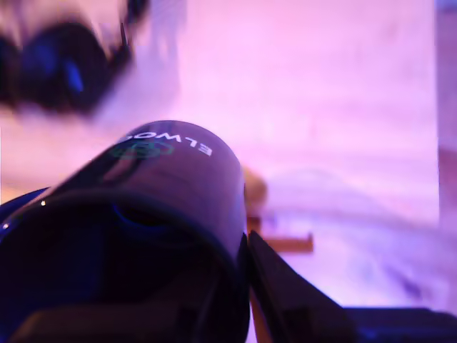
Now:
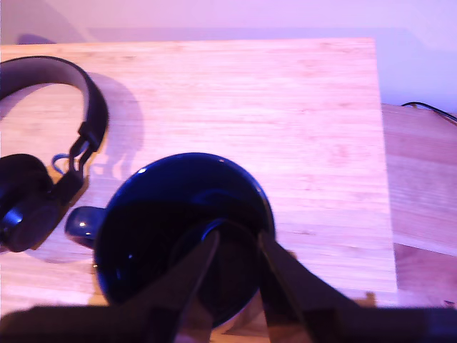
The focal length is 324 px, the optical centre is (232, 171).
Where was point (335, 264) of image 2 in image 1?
[378, 128]
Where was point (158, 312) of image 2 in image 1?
on the gripper
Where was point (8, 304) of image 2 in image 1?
[65, 165]
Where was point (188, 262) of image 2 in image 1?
on the gripper
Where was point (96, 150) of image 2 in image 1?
[138, 20]
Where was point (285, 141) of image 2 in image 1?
[331, 13]
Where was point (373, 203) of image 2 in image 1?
[418, 73]
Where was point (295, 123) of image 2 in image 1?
out of view
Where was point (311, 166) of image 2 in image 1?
[358, 39]
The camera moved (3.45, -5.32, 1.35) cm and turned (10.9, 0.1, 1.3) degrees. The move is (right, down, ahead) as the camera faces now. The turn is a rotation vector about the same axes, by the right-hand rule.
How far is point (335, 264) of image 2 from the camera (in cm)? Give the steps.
Match in image 1: (378, 128)
Lens distortion: small
With the camera's turn undone = (378, 128) rotated by (-10.9, -0.1, -1.3) degrees = (376, 187)
Disparity in y = 187 - 264 = -77 px
Pixels from centre = 187 - 171 = 16 px
Depth = (focal length * move down - pixels from centre * move ahead) / disparity = (324 * (-5.32) - 16 * 1.35) / (-77) = (-1723.68 - 21.6) / (-77) = -1745.28 / (-77) = 22.7 cm
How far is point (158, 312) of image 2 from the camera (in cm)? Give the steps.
Match in image 1: it moves with the camera, so can't triangulate
Depth by eye ≈ 6.2 cm
